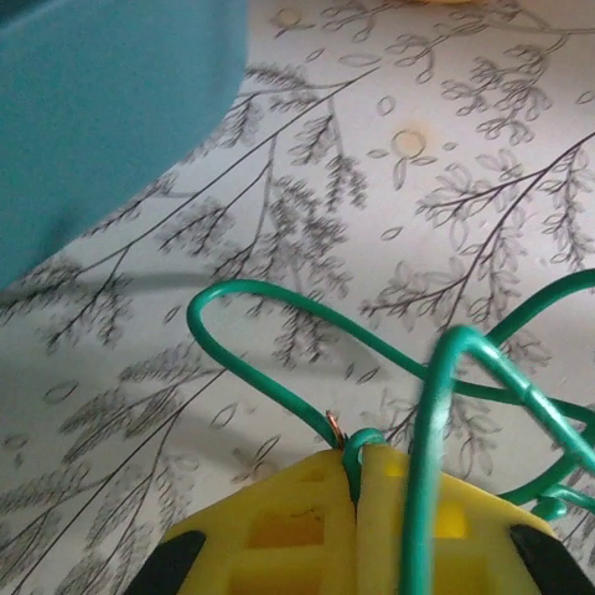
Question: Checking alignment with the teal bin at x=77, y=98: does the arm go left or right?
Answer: left

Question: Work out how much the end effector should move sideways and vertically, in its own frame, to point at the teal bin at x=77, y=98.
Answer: left: 46 mm, then up: 67 mm

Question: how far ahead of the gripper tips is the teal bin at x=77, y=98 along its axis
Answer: 14 mm

